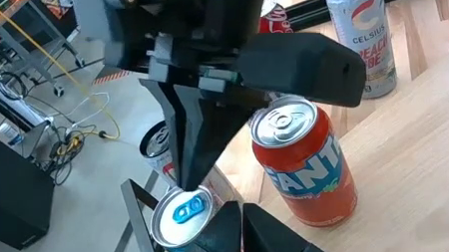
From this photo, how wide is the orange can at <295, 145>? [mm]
Approximately 58 mm.
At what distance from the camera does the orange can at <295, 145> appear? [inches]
Around 9.2 in.
